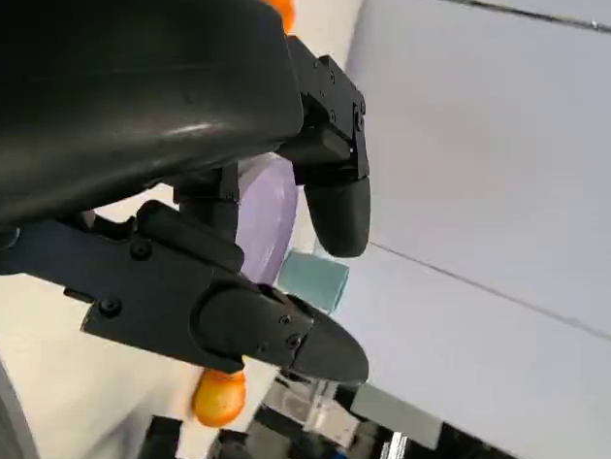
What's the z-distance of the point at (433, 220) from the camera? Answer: 61.8 cm.
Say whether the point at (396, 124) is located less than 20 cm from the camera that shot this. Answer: No.
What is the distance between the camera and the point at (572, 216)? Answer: 53.0 cm.
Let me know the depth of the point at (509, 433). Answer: 71.8 cm.
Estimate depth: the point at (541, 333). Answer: 62.4 cm.
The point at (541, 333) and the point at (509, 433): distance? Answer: 23.8 cm.
